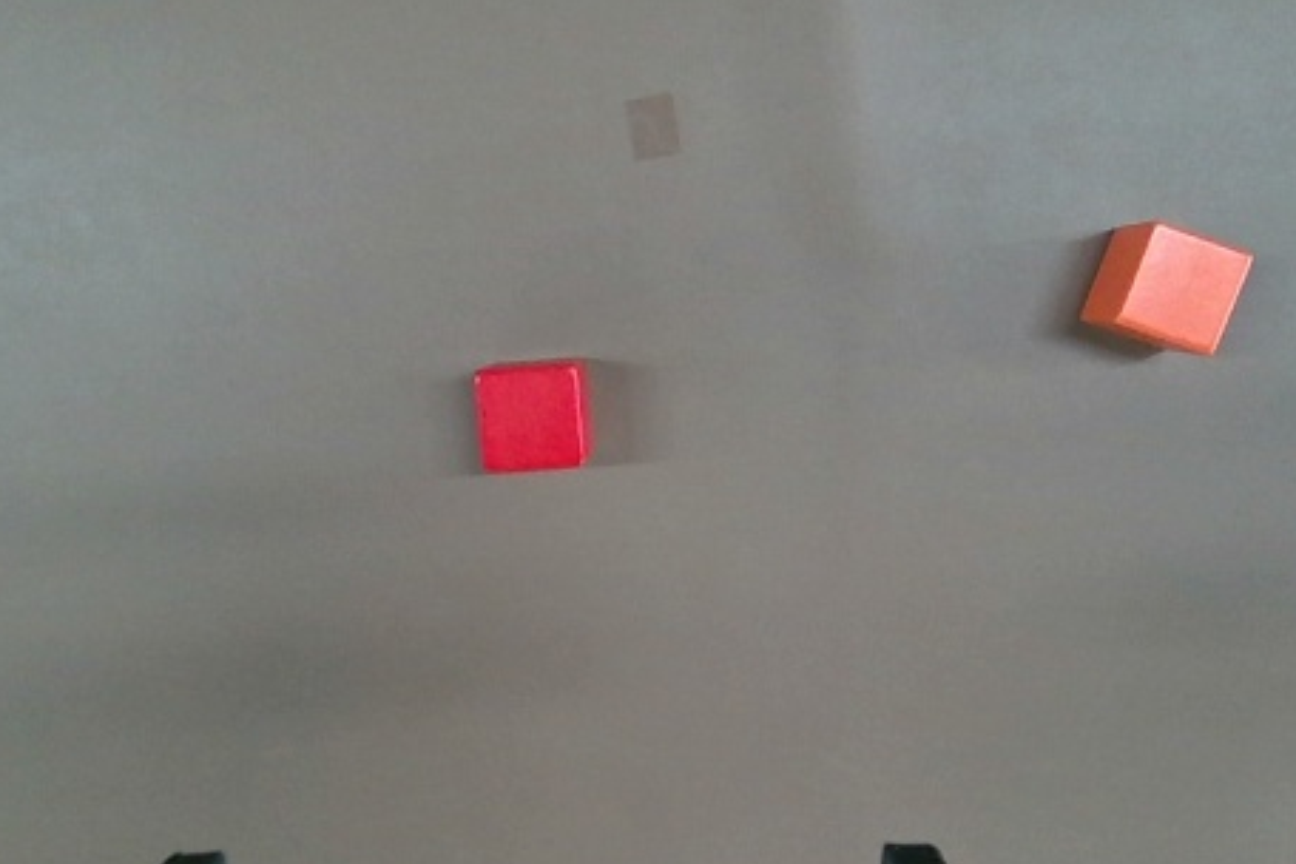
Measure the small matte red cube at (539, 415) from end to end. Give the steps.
True span ~ 5.2 cm
Endpoints: (479, 419), (587, 412)
Apparent span = sqrt((587 - 479)**2 + (419 - 412)**2) = 108 px
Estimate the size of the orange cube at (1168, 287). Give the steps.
True span ~ 6.0 cm
Endpoints: (1104, 264), (1233, 311)
Apparent span = sqrt((1233 - 1104)**2 + (311 - 264)**2) = 137 px
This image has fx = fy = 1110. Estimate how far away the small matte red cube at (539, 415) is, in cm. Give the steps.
Depth = focal length * true span / apparent span = 1110 * 5.2 / 108 = 53.4 cm
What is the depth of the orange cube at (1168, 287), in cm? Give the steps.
Depth = focal length * true span / apparent span = 1110 * 6.0 / 137 = 48.6 cm
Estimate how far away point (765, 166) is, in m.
0.548
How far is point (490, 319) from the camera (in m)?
0.564
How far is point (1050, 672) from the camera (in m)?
0.581
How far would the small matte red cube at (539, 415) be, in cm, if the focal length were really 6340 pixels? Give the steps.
Depth = focal length * true span / apparent span = 6340 * 5.2 / 108 = 305.3 cm
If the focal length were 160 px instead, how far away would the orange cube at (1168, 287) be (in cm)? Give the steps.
Depth = focal length * true span / apparent span = 160 * 6.0 / 137 = 7.0 cm
